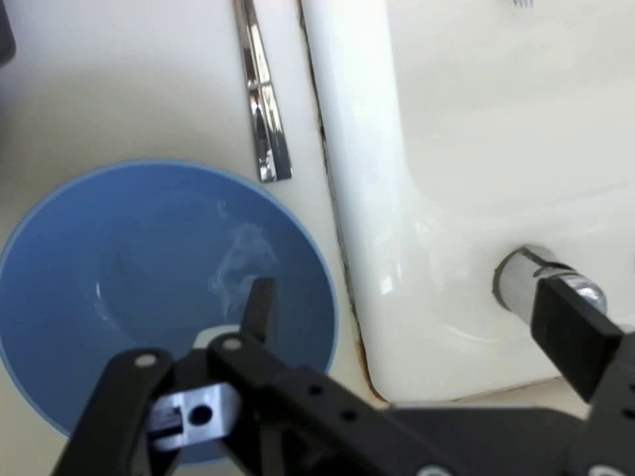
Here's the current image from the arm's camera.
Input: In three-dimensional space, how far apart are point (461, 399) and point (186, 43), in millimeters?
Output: 288 mm.
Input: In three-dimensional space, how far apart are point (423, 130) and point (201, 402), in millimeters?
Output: 215 mm.
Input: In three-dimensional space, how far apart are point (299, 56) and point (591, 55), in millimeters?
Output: 166 mm.
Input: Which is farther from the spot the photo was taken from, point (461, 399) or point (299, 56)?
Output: Point (461, 399).
